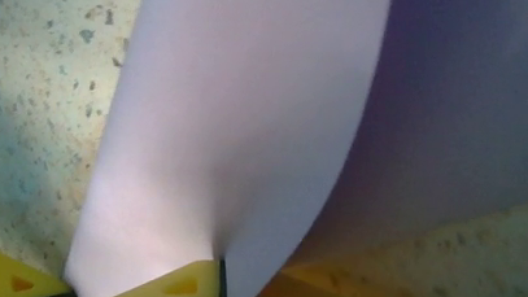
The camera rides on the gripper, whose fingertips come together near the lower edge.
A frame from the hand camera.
required vertical TCP shift to the sheet near (284, 43), wrist frame (inches): 1.8 up
the sheet near (284, 43) left/right from fingers (inches): 0.3 to the right
depth reading for the sheet near (284, 43) (inches): 2.9
